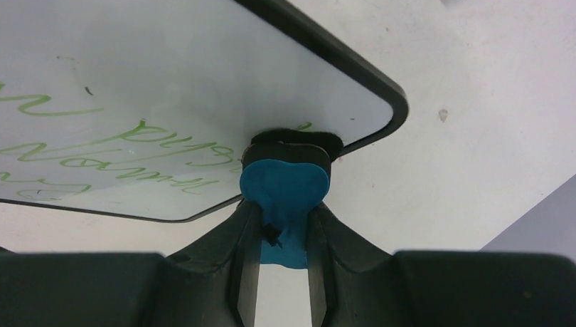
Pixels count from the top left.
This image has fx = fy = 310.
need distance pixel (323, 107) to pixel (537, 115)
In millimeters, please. 288 millimeters
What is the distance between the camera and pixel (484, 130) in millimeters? 279 millimeters
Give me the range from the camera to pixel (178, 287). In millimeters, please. 43 millimeters
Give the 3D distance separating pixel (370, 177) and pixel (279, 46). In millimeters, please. 214 millimeters
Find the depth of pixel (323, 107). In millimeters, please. 104 millimeters
